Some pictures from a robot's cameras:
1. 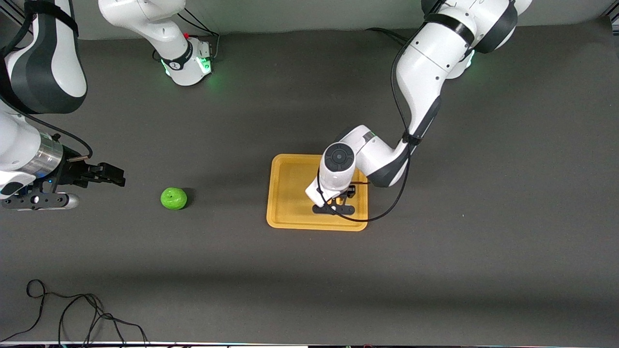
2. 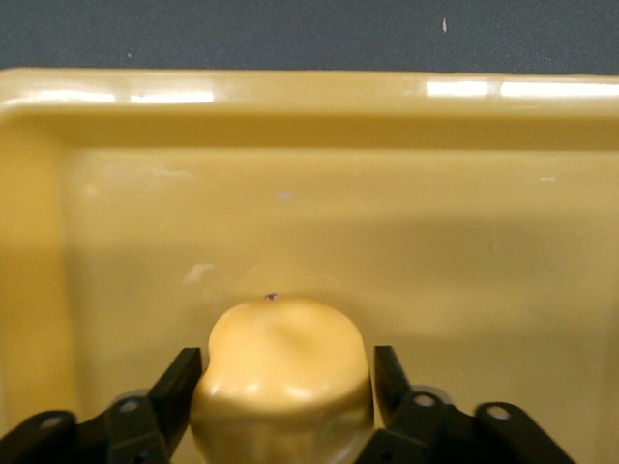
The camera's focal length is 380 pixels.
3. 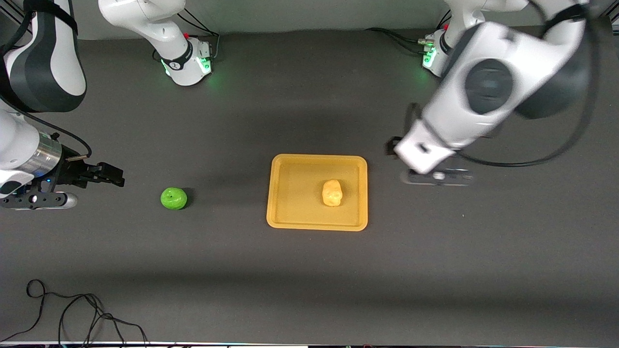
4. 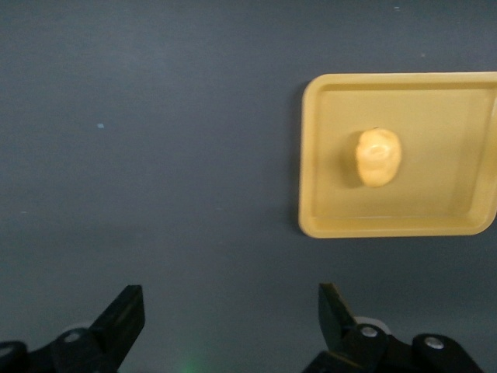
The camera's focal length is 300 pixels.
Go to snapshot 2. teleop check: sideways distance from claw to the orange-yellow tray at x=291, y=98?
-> right 0.003 meters
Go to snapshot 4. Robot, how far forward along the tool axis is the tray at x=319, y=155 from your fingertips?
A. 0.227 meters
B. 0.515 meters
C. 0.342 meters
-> C
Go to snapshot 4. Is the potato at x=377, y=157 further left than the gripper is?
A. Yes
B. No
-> B
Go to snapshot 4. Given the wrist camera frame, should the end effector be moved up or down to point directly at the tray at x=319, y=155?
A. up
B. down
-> A
